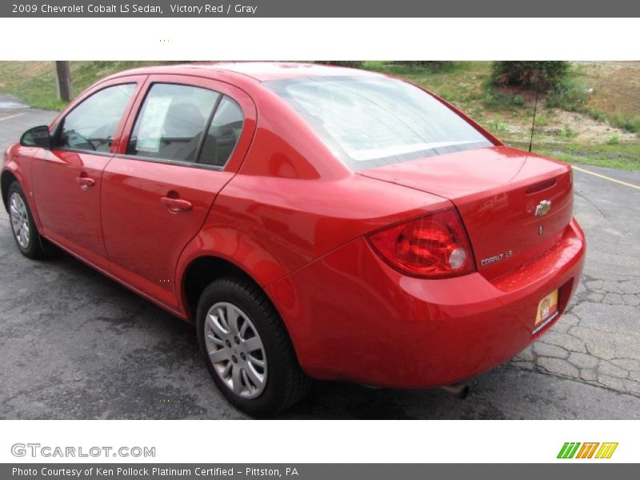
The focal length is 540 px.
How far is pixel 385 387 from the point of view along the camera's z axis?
215 cm

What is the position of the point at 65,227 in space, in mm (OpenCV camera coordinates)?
(-1822, -89, 3854)

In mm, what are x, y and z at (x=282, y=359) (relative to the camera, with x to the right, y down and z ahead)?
(-162, 521, 2348)

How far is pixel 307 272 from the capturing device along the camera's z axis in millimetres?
2145

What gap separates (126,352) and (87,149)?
1.38 meters

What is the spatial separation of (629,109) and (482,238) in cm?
1616

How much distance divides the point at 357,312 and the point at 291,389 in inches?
23.8

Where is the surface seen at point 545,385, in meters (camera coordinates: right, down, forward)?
(1.21, 0.78, 2.89)

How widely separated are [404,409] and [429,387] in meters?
0.65

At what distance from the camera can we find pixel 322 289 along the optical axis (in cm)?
211

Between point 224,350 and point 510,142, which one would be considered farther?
point 510,142

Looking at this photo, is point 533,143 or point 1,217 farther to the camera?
point 533,143

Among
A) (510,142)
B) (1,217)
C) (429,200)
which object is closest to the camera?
(429,200)

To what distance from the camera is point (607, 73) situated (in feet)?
58.3

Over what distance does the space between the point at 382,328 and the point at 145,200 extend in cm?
160

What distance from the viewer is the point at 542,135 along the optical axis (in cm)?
1421

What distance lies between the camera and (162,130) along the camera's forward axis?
304cm

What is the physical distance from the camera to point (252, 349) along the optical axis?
2.49 m

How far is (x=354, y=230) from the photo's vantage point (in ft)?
6.64

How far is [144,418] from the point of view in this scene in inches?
103

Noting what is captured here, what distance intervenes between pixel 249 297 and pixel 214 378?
64cm

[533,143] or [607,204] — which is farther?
[533,143]

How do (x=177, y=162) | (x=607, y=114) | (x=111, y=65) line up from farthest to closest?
(x=111, y=65) > (x=607, y=114) > (x=177, y=162)
